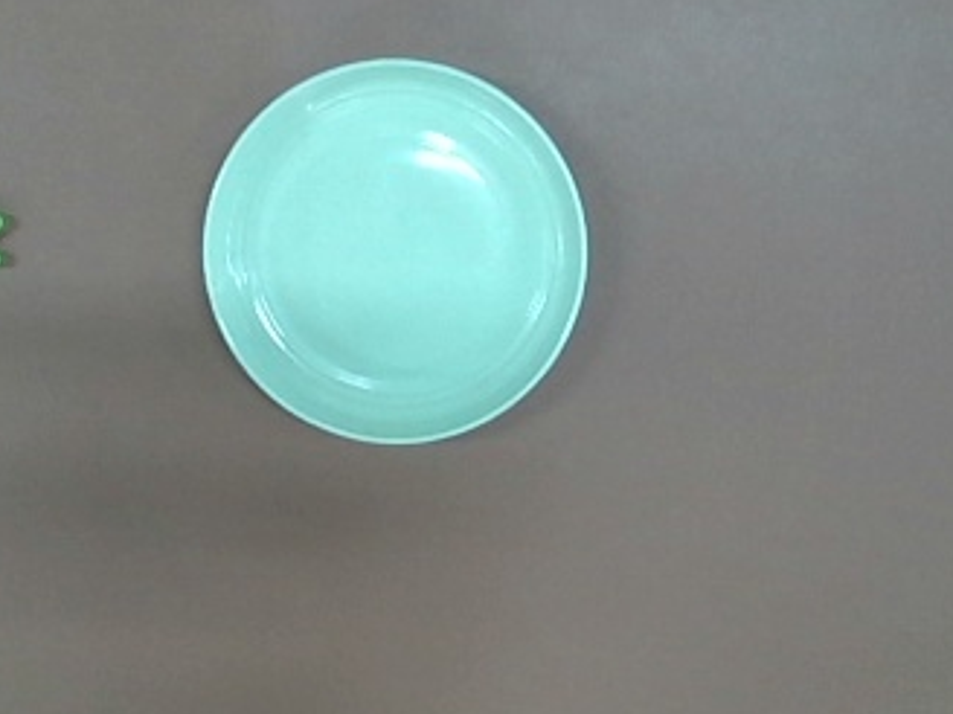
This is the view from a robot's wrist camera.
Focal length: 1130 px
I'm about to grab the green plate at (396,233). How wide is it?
19.8 cm.
